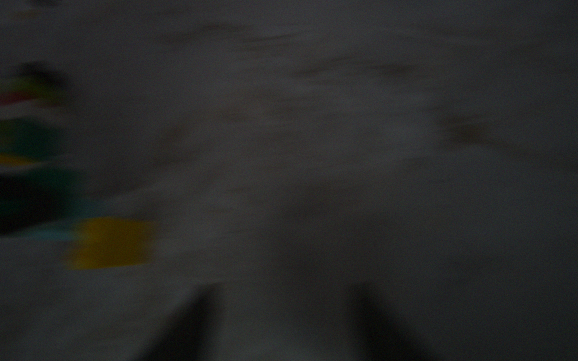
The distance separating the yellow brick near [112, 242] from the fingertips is 130 mm.
